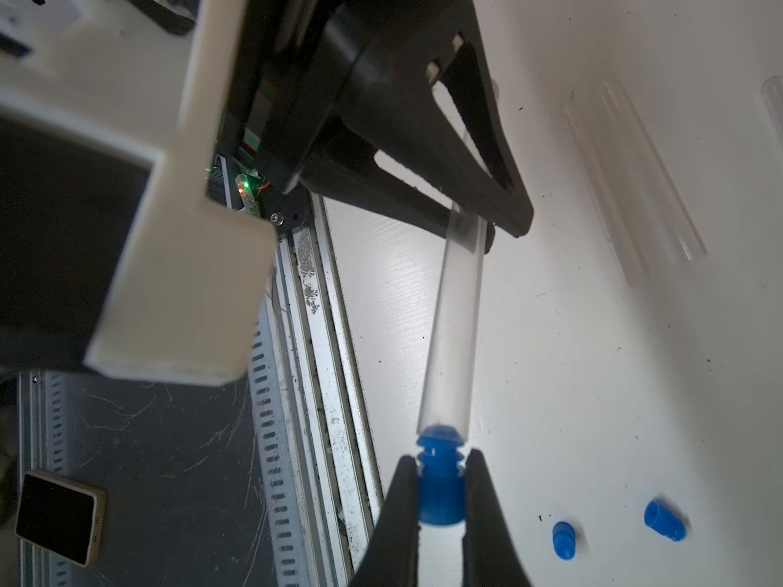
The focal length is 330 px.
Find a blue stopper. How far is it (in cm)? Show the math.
Position in the image: (441, 495)
Endpoints: (418, 476), (463, 475)
Size in the image = √((463 − 418)² + (476 − 475)²) = 45 px
Actual size ≈ 1.2 cm
Depth = focal length × actual size ÷ size in the image = 330 × 1.2 ÷ 45 = 8.8 cm
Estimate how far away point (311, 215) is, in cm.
34.8
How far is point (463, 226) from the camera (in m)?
0.129
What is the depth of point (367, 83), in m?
0.086
